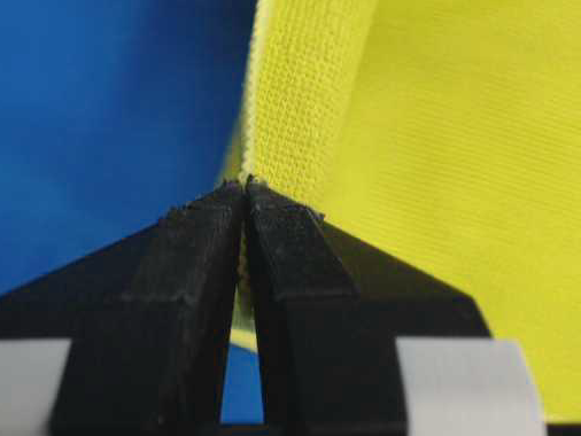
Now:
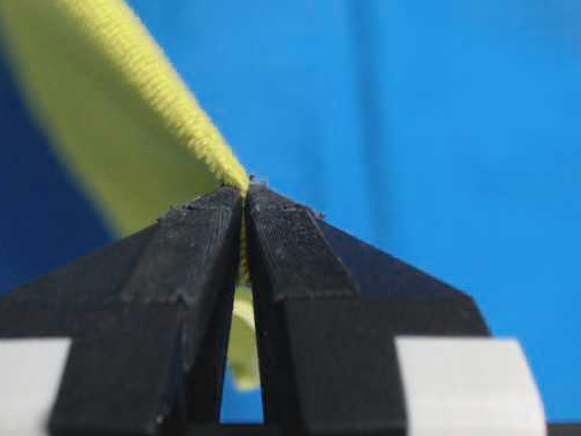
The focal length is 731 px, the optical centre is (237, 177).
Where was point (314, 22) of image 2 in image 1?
out of view
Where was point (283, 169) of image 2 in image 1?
out of view
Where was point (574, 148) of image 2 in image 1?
out of view
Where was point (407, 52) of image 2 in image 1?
out of view
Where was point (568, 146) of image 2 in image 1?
out of view
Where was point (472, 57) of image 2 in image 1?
out of view
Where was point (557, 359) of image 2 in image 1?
out of view
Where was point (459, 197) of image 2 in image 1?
out of view
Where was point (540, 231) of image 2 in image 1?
out of view
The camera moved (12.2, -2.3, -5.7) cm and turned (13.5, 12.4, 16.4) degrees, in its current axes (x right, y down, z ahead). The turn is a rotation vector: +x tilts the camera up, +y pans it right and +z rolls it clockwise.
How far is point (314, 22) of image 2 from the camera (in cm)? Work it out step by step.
Same point in image 1: out of view, so can't triangulate
Depth by eye ≈ 36.6 cm
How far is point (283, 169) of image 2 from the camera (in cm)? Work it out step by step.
Same point in image 1: out of view, so can't triangulate
Depth by eye ≈ 33.3 cm
